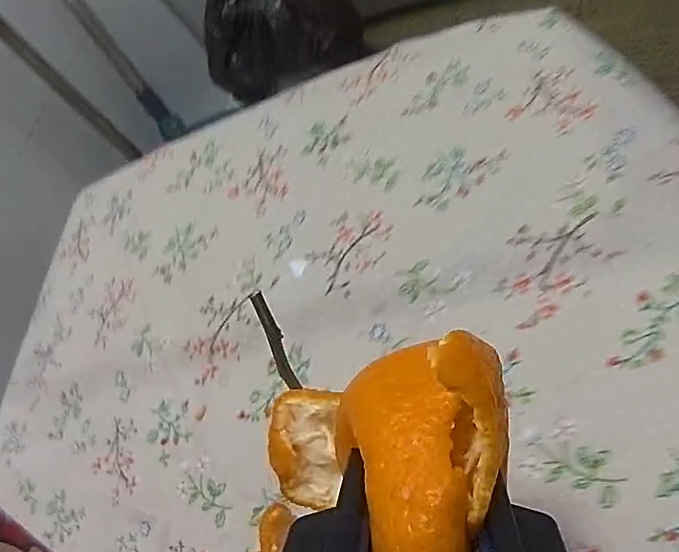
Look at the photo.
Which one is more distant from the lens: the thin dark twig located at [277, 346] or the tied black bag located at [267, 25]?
tied black bag

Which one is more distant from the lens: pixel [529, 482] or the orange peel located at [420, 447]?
pixel [529, 482]

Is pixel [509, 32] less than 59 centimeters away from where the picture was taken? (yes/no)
yes

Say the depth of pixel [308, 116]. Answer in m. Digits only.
0.422

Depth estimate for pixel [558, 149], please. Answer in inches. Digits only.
12.0

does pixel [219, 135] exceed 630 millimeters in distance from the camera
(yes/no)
no

